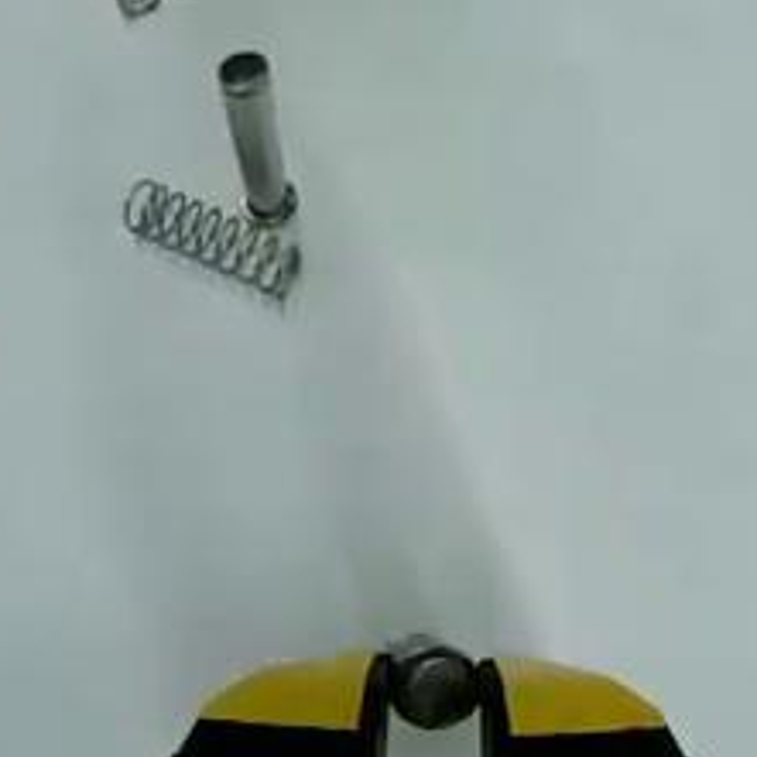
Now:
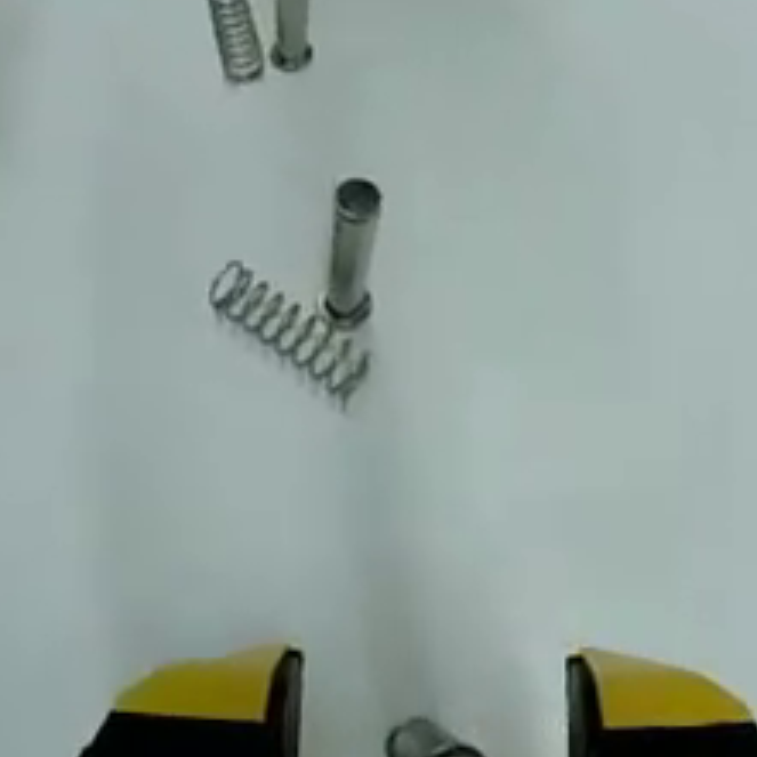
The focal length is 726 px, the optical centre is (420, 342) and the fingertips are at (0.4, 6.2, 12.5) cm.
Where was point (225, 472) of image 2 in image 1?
[167, 397]
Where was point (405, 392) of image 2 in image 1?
[345, 279]
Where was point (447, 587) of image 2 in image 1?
[421, 481]
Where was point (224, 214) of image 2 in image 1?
[137, 142]
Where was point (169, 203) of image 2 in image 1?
[81, 144]
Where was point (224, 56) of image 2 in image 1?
out of view
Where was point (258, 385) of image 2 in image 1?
[193, 300]
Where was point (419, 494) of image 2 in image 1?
[376, 385]
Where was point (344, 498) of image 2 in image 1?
[295, 402]
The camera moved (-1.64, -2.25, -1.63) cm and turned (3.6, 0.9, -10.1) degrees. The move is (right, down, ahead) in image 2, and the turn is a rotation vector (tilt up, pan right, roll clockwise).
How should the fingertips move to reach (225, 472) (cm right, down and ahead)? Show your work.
Match in image 1: (167, 397)
Lens distortion: small
Corrected for the turn = (167, 397) rotated by (-3.6, -0.9, 10.1) degrees = (143, 396)
Parallax in x = 143 − 225 = -82 px
Pixels from centre = 143 − 420 = -277 px
Depth = (focal length × move right − pixels from centre × move ahead) ÷ parallax = (726 × (-1.64) − (-277) × (-1.63)) ÷ (-82) = (-1190.64 − 451.51) ÷ (-82) = -1642.15 ÷ (-82) = 20.0 cm
Right of the camera ≈ -5.6 cm
Down from the camera ≈ 3.7 cm
Offset = (right, down, depth) − fingertips = (-5.6, 3.7, 20.0) − (0.4, 6.2, 12.5) = (-6.0, -2.5, 7.5) cm
Between the fingers? no
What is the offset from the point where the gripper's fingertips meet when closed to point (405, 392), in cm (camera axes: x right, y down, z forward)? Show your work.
Match in image 1: (345, 279)
Lens distortion: small
Corrected for the turn = (345, 279) rotated by (-3.6, -0.9, 10.1) degrees = (342, 311)
Parallax in y = 311 − 392 = -81 px
Pixels from centre = 311 − 342 = -31 px
Depth = (focal length × move down − pixels from centre × move ahead) ÷ parallax = (726 × (-2.25) − (-31) × (-1.63)) ÷ (-81) = (-1633.5 − 50.53) ÷ (-81) = -1684.03 ÷ (-81) = 20.8 cm
Right of the camera = (x − centre x) × depth ÷ focal length = (405 − 420) × 20.8 ÷ 726 = -0.4 cm
Down from the camera = (y − centre y) × depth ÷ focal length = (392 − 342) × 20.8 ÷ 726 = 1.4 cm
Offset = (right, down, depth) − fingertips = (-0.4, 1.4, 20.8) − (0.4, 6.2, 12.5) = (-0.8, -4.8, 8.3) cm
Between the fingers? no
